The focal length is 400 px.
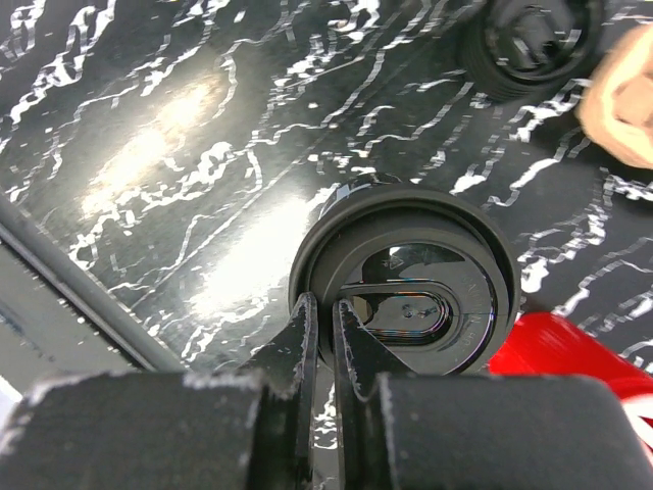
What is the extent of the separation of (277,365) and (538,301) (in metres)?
0.420

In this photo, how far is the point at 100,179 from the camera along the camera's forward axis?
396mm

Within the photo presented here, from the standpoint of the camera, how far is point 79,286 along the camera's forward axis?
16.68 inches

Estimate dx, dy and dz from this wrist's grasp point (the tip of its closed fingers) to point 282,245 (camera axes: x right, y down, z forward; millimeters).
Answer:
(-48, -23, 264)

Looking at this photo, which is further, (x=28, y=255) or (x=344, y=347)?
(x=28, y=255)

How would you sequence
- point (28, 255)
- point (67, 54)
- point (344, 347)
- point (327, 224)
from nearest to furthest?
point (344, 347) → point (327, 224) → point (67, 54) → point (28, 255)

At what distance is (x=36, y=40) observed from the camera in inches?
14.47

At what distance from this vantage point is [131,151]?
1.281 ft

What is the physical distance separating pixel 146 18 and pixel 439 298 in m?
0.379

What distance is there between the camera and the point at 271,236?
411 millimetres

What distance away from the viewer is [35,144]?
388mm

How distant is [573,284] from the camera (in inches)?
16.70

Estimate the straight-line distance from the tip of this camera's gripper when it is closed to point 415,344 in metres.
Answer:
0.039

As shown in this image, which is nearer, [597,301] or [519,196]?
[519,196]

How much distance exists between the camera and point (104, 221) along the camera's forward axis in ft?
1.332

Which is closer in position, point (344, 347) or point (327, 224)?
point (344, 347)

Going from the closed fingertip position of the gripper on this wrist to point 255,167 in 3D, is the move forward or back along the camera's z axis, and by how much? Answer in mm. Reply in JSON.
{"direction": "forward", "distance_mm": 246}

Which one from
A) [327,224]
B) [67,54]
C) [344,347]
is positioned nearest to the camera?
[344,347]

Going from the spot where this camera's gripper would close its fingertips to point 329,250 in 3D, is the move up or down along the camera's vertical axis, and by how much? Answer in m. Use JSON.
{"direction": "up", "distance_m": 0.019}

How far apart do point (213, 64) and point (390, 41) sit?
167 mm

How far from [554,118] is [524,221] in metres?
0.102

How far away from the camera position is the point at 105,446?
0.100 ft

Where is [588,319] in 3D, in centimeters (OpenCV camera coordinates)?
(28.2, 7.6, 43.3)

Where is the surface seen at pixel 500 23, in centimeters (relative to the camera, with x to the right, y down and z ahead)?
(13.3, -17.7, 31.0)

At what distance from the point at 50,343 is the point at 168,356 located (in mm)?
128

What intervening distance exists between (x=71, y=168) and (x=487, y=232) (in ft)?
1.337

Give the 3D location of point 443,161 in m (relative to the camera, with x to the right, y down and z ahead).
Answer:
(0.112, -0.086, 0.395)
